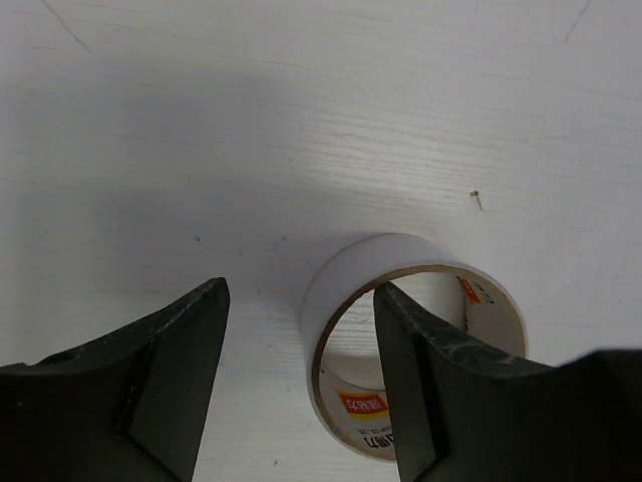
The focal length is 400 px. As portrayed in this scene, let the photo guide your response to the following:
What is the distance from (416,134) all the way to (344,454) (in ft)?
0.531

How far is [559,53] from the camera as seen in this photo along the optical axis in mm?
166

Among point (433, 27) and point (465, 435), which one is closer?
point (465, 435)

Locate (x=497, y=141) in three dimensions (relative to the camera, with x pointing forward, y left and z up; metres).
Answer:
(0.172, -0.081, 0.046)

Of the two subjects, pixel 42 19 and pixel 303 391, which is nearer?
pixel 42 19

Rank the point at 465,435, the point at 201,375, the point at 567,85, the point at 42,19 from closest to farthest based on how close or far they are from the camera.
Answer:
1. the point at 465,435
2. the point at 201,375
3. the point at 42,19
4. the point at 567,85

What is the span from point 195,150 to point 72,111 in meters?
0.050

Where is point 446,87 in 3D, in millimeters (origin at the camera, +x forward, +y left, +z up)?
(166, -56, 66)

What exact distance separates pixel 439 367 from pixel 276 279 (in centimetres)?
11.5

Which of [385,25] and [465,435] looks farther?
[385,25]

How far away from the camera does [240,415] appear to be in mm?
192

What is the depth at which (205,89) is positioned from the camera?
0.518 feet

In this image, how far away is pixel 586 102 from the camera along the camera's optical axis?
17.2cm

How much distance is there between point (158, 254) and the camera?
0.171 metres

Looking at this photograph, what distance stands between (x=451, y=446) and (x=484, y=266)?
0.440 ft

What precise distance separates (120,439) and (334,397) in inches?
4.55

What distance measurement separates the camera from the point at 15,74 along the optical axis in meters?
0.151

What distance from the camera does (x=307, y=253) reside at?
0.580 feet

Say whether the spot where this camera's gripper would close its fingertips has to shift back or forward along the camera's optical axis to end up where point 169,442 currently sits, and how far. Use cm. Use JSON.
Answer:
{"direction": "back", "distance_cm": 6.1}

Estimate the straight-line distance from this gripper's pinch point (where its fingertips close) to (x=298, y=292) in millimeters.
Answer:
32

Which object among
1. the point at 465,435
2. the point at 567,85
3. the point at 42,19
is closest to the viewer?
the point at 465,435

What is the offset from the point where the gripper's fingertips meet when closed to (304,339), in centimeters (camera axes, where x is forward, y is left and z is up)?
(1.8, -0.1, -2.4)

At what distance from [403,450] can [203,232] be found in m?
0.117

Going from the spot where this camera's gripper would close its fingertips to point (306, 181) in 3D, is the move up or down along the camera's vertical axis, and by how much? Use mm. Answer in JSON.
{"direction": "up", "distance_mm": 44}

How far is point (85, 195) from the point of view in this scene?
163 millimetres

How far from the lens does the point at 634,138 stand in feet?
0.582

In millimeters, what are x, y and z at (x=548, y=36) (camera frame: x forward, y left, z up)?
(164, -99, 88)
